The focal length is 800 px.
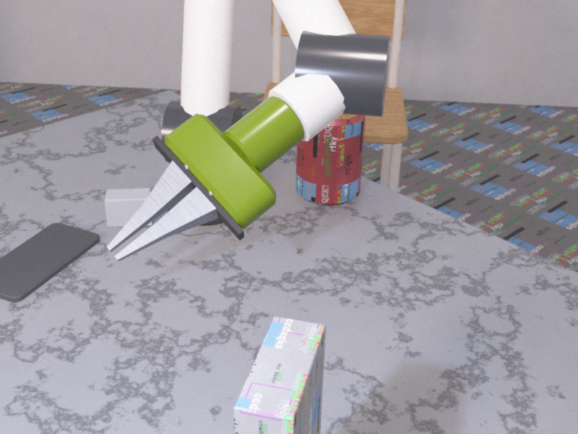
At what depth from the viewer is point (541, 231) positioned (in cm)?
274.3

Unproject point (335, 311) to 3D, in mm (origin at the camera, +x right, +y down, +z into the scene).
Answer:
(49, 99, 842)

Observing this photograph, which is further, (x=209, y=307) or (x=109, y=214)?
(x=109, y=214)

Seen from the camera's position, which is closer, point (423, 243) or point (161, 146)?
point (161, 146)

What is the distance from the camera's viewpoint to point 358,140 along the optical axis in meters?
1.01

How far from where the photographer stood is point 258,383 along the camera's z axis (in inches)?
18.85

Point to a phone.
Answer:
(42, 259)

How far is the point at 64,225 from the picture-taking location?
38.22 inches

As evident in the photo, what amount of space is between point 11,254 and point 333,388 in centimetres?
41.3

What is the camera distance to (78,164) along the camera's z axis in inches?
44.74

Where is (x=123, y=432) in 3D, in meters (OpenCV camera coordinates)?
(-0.141, 0.183, 0.684)

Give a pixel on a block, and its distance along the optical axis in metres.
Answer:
[123, 205], 0.971 metres

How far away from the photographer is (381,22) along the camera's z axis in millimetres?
2522

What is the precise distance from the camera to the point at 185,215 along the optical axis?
2.341 ft

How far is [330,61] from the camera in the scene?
0.74 meters

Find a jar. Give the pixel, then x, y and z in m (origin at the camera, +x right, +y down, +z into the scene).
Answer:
(331, 162), at (0.054, -0.068, 1.008)

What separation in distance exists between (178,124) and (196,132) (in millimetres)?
223

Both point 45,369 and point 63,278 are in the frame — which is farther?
point 63,278

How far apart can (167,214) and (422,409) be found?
286 mm

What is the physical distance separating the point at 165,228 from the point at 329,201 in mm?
362
